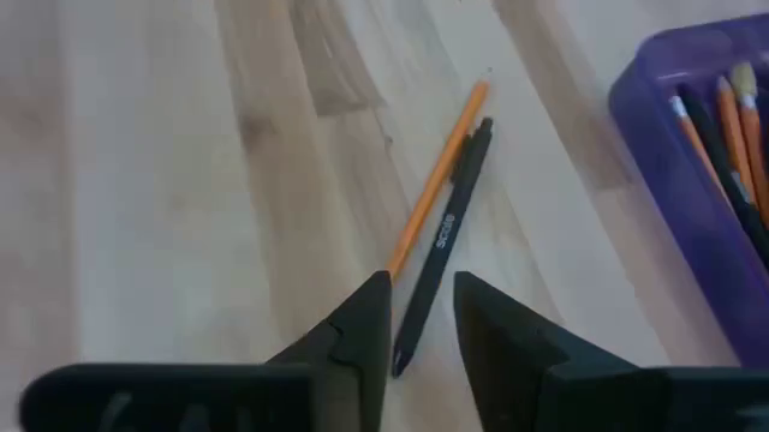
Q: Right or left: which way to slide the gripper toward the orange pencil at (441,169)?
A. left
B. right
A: B.
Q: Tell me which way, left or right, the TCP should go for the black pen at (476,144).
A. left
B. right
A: B.
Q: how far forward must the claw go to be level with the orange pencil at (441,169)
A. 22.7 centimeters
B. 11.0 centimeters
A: B.
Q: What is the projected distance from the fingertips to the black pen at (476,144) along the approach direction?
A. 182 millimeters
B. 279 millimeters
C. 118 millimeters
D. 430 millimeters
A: C.
